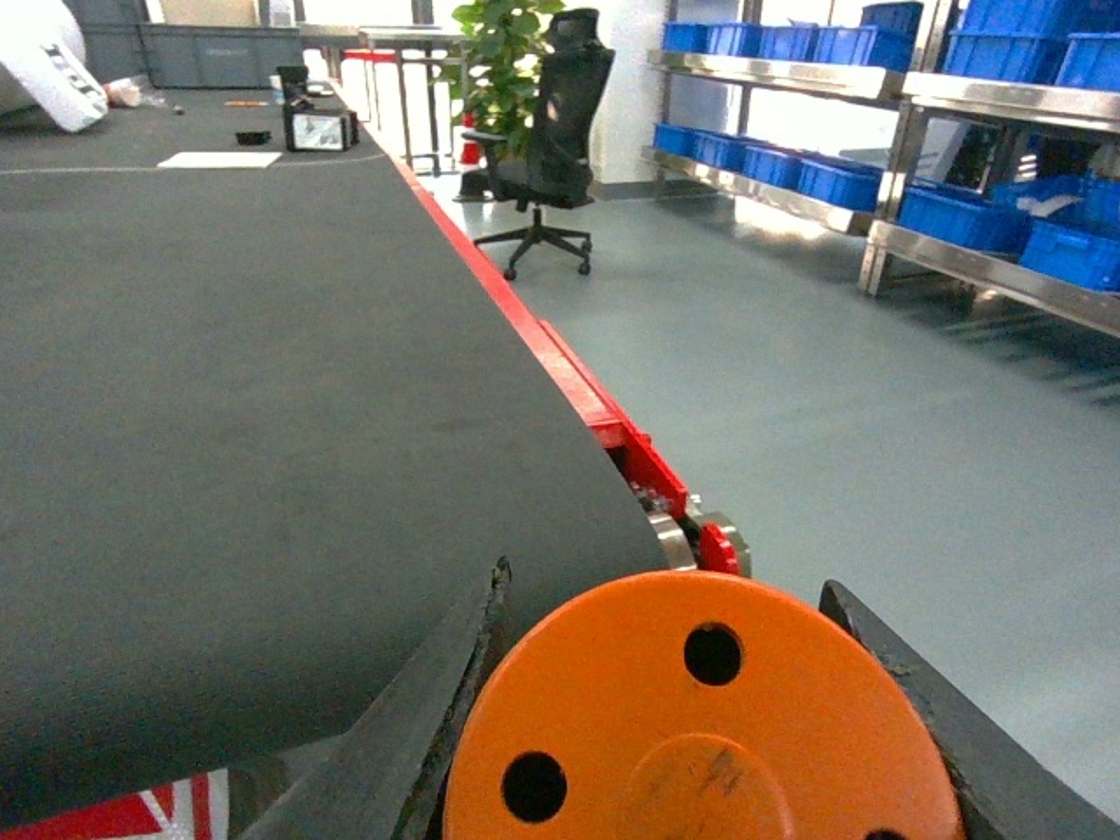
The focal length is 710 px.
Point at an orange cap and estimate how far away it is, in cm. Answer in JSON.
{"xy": [700, 735], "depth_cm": 6.5}
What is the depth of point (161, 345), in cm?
69.7
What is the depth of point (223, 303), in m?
0.797
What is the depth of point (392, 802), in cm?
6.1
